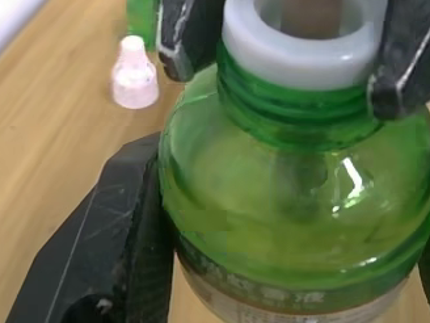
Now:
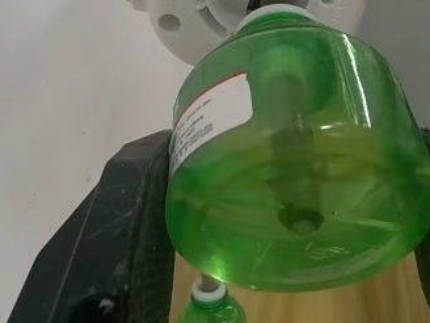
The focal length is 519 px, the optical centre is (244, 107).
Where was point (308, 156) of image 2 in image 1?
moved
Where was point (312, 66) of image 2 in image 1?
moved
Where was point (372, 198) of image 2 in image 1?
moved
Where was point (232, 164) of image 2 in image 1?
moved
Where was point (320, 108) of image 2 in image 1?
moved
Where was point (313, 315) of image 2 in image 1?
hidden
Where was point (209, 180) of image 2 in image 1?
moved
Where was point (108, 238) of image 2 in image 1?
on the gripper
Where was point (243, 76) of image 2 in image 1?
moved
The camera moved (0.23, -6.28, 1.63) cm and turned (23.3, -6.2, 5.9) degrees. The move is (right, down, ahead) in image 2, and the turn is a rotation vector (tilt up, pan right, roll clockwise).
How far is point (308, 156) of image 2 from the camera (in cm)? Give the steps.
In image 1: it moved, so can't triangulate
Estimated depth ≈ 7.0 cm
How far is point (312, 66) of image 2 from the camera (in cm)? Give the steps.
In image 1: it moved, so can't triangulate
Estimated depth ≈ 7.7 cm
